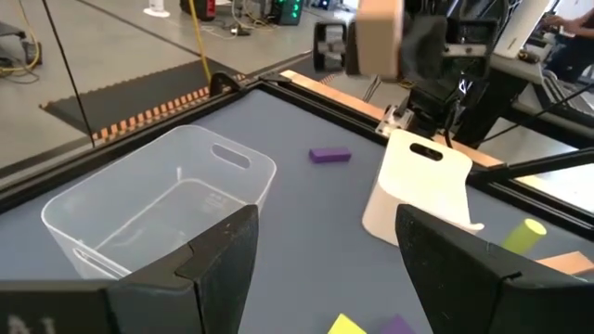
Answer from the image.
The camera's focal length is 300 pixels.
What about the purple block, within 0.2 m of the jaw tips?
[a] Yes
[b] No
[b]
